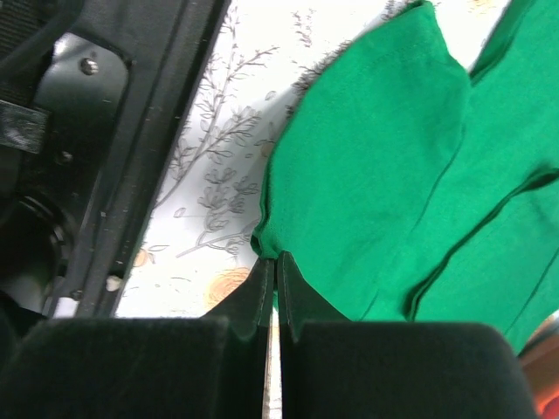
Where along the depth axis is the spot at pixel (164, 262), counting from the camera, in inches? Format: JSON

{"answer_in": 7.7}

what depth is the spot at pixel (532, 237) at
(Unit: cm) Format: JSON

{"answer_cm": 29.9}

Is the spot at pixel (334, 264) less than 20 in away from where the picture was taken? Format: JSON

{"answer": true}

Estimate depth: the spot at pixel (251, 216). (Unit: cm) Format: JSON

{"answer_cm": 19.7}

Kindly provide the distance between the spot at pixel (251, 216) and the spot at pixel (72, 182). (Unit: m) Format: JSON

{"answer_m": 0.090}

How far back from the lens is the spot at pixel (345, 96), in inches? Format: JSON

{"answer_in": 7.0}

